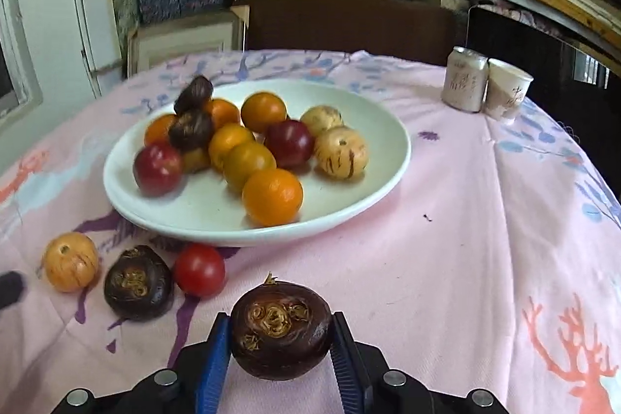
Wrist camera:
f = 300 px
Looking at the dark fruit at x=278, y=321, how wide is it (inches)? Reply in plain English. Looks like 1.4 inches.
Along the viewing direction, how far away is the orange at x=273, y=194 (inches)? Reply in plain English. It's roughly 6.8 inches from the lens.
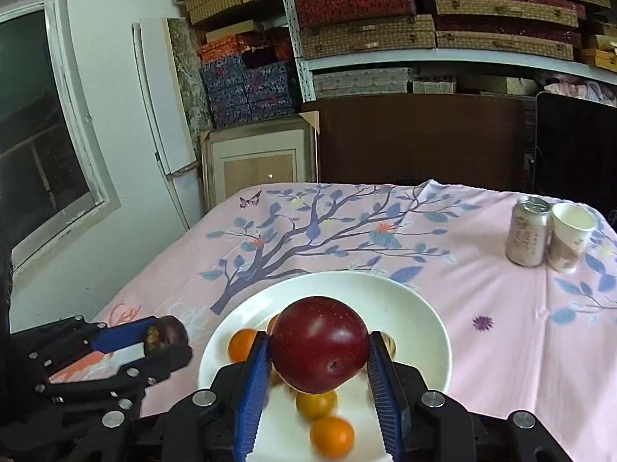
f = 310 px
Along the viewing direction, how far away is the red fruit at x=319, y=337 (inches)? Reply in plain English. It's roughly 4.3 inches from the lens.
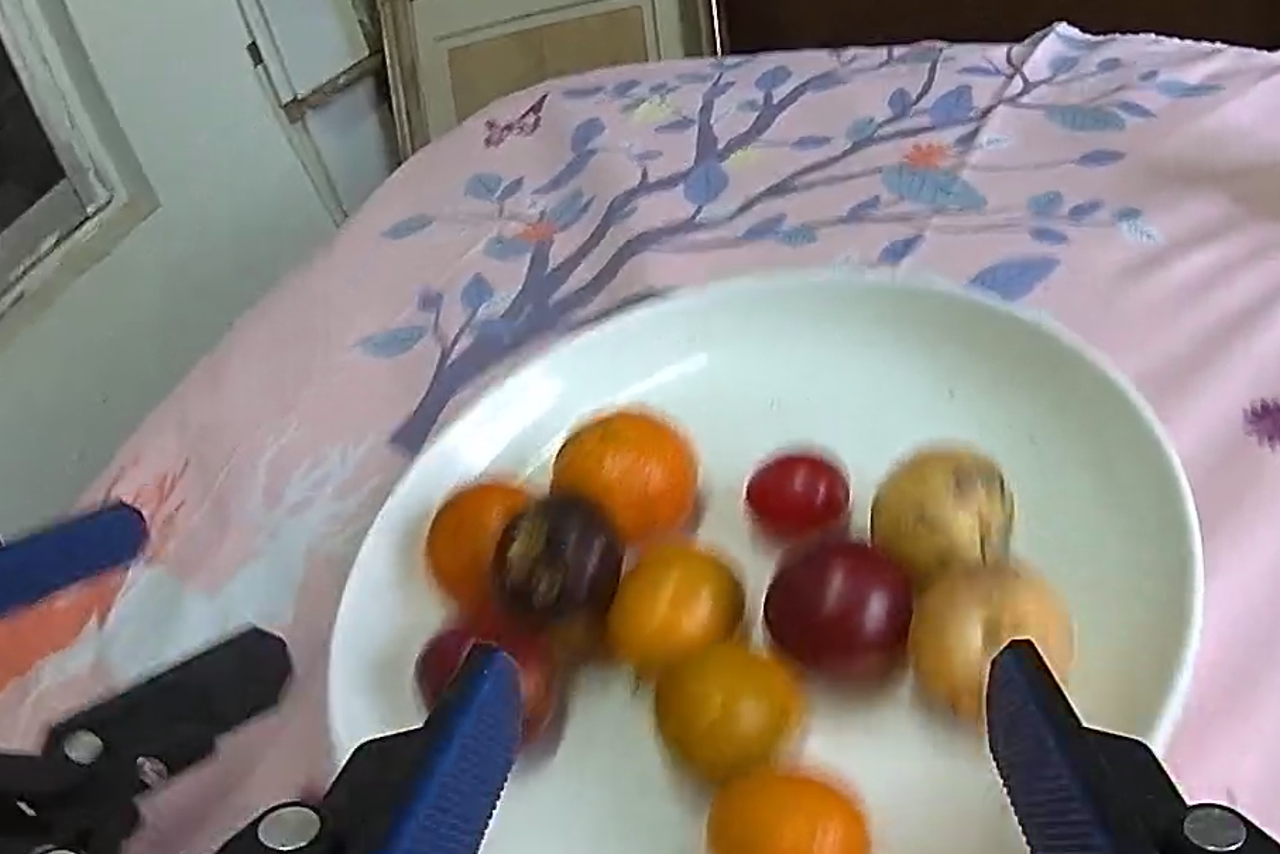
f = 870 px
Along the viewing direction, how far away is the orange at x=788, y=839 (inches)? Reply in plain English. It's roughly 6.7 inches from the lens.
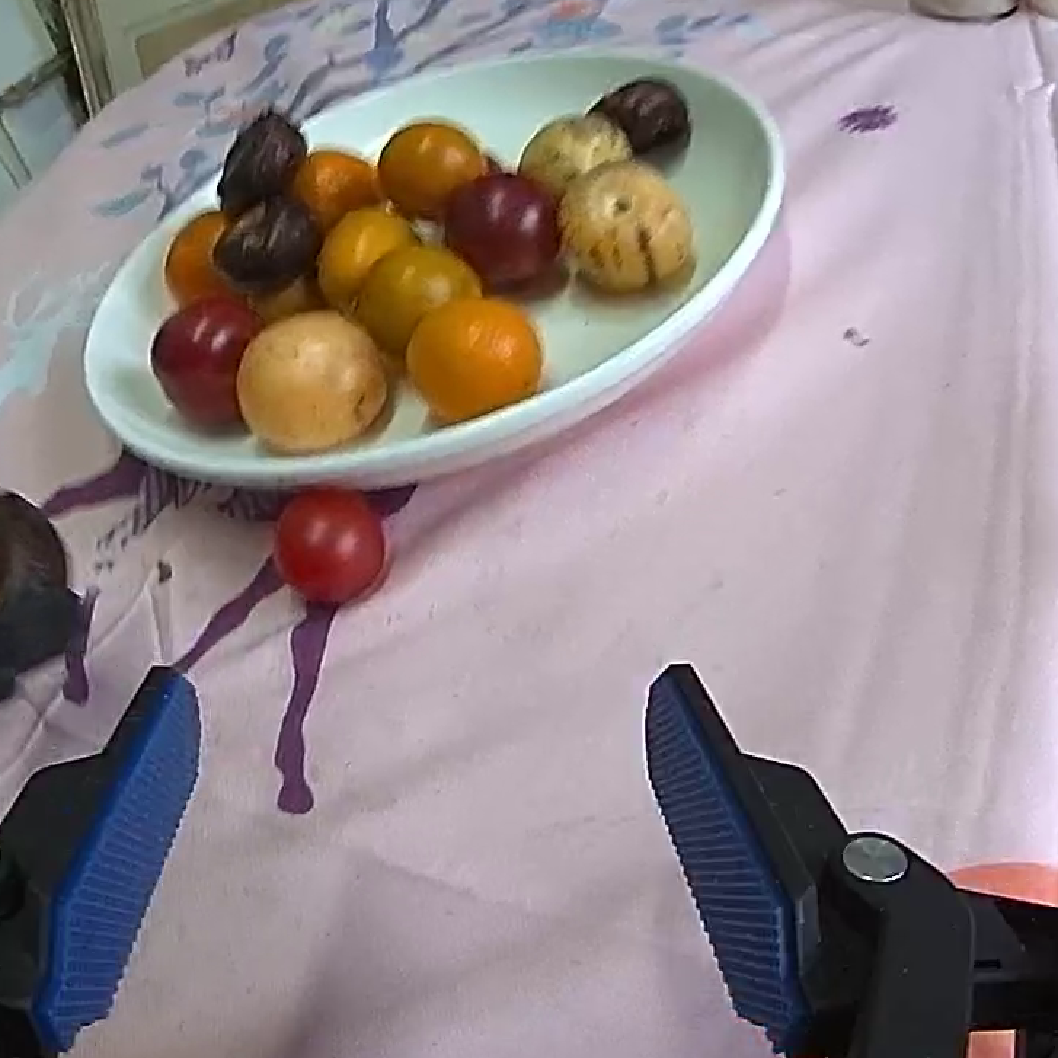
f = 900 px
Along the viewing direction, how far away is the orange at x=473, y=360 (inches)? Reply in plain English. It's roughly 9.2 inches from the lens.
